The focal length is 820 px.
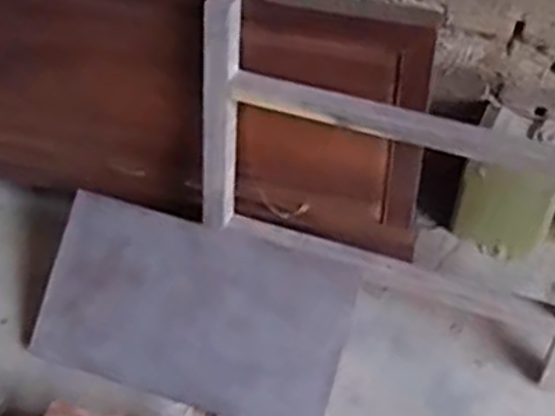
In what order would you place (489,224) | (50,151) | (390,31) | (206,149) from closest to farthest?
(390,31)
(206,149)
(489,224)
(50,151)

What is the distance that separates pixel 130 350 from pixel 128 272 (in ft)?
0.444

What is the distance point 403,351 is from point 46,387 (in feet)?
2.034

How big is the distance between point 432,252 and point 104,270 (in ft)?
1.955

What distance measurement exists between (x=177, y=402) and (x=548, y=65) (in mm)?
829

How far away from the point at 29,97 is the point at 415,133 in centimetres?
80.1

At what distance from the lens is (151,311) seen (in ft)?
4.726

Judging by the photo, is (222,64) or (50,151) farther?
(50,151)

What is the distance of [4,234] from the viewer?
5.334ft

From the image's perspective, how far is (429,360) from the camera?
139.7cm

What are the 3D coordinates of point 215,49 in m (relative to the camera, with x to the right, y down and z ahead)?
(-0.092, -0.237, 1.214)

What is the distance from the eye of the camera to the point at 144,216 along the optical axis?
57.52 inches

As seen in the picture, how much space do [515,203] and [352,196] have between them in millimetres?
281

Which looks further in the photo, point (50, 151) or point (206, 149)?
point (50, 151)

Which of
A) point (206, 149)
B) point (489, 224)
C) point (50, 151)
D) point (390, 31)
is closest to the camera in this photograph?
point (390, 31)

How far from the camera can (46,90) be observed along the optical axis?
1586 millimetres

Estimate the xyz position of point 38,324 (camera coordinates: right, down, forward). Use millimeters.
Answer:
(-425, 206, 1467)

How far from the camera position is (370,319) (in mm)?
1451

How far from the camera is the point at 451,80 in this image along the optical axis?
4.504 feet

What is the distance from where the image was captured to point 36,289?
1539 mm

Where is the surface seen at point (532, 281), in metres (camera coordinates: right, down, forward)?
(0.469, 0.135, 1.498)

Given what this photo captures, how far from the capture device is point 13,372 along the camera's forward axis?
4.877ft
